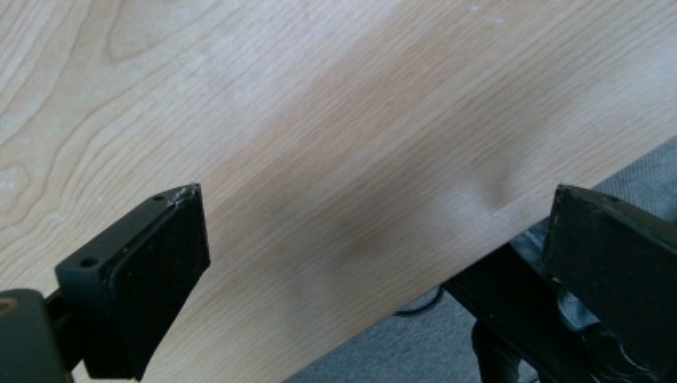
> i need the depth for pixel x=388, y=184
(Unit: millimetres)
114 millimetres
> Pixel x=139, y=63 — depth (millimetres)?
109 millimetres
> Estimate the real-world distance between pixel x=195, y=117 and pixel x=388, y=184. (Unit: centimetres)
6.7 centimetres
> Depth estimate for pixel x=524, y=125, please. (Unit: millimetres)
105 millimetres
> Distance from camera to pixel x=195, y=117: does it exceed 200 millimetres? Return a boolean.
false
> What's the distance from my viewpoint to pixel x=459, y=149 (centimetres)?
10.9 centimetres
